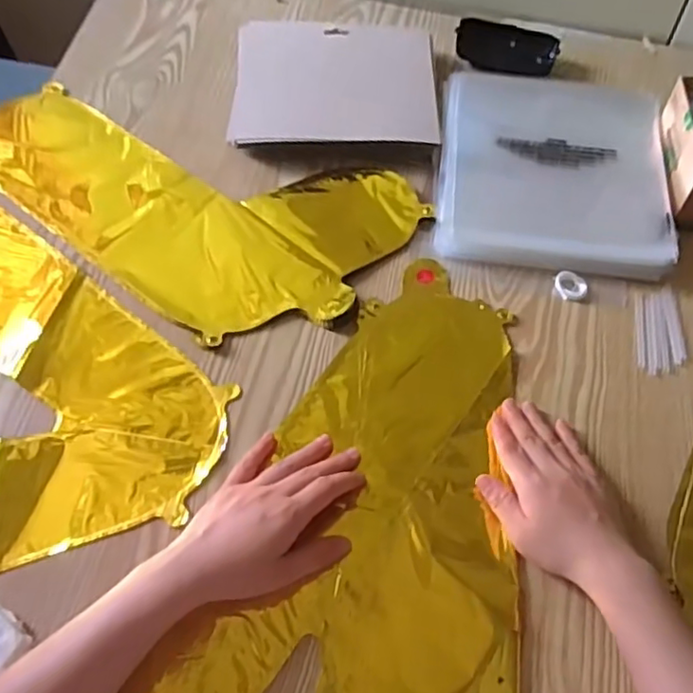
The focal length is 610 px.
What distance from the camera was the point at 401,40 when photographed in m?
0.698

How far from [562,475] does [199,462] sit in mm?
271

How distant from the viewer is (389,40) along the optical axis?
0.702m

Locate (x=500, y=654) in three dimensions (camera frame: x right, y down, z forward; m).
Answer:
(0.103, 0.207, 0.380)

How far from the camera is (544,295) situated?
55.3 cm

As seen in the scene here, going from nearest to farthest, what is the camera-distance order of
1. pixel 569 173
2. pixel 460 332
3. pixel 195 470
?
pixel 195 470 → pixel 460 332 → pixel 569 173

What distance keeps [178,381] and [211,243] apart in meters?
0.143

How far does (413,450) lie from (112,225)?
34.7 cm

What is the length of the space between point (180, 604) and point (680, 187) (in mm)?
552

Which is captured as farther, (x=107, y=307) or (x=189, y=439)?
(x=107, y=307)

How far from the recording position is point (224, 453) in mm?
477

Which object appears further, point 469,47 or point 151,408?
point 469,47

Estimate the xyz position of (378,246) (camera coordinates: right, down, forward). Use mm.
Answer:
(32, -88, 578)

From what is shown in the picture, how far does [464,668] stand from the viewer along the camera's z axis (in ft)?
1.242

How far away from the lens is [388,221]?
0.591 metres

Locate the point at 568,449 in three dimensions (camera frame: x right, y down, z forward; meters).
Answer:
(0.170, 0.080, 0.450)

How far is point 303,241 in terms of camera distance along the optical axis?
580 mm

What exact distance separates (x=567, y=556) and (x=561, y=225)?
0.322m

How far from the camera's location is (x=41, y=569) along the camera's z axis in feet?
1.422

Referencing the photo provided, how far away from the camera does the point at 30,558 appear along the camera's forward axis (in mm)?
435

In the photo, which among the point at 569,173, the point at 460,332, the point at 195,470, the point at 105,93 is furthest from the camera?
the point at 105,93

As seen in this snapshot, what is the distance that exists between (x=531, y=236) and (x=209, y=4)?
0.477 meters

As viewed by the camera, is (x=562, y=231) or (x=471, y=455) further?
(x=562, y=231)
